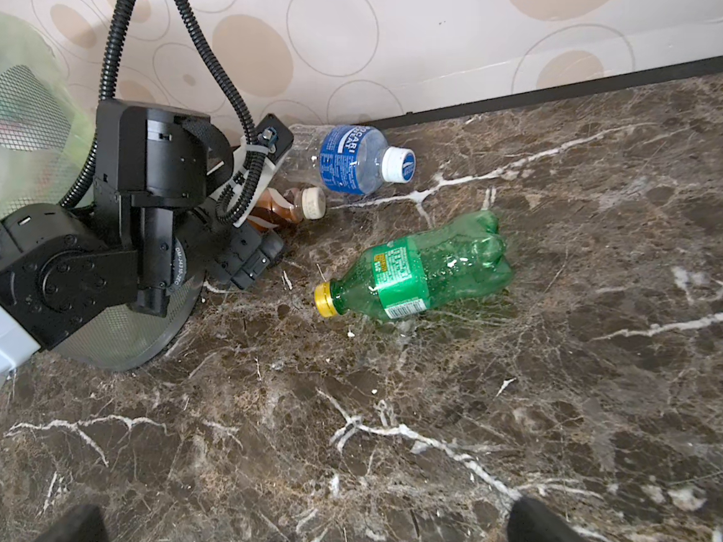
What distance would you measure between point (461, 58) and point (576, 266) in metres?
0.244

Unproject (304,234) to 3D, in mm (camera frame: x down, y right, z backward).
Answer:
(-38, -68, -472)

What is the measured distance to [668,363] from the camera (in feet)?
0.981

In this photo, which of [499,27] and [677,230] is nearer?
[677,230]

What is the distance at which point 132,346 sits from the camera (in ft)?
1.467

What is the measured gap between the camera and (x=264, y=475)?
14.05 inches

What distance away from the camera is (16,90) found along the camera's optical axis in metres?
0.280

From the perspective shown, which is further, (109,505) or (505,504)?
(109,505)

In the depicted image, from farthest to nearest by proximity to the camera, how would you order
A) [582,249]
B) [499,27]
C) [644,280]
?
[499,27], [582,249], [644,280]

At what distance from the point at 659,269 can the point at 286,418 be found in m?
0.310

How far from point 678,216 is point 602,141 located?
8.8 cm

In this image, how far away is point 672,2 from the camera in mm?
391

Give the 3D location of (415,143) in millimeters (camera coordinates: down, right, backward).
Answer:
(-130, 54, -472)

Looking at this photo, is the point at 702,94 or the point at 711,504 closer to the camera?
the point at 711,504

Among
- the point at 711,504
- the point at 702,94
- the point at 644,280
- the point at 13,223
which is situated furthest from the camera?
the point at 702,94

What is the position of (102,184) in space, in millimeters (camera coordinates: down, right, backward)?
(-52, -168, -250)

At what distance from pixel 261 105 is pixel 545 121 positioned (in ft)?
1.159

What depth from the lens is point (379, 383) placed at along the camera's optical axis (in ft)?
1.181

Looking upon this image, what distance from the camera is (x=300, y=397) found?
14.98 inches

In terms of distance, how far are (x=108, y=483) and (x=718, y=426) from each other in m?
0.519

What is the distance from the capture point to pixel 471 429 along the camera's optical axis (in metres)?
0.320

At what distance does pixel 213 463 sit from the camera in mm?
379

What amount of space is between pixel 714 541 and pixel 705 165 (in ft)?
0.794
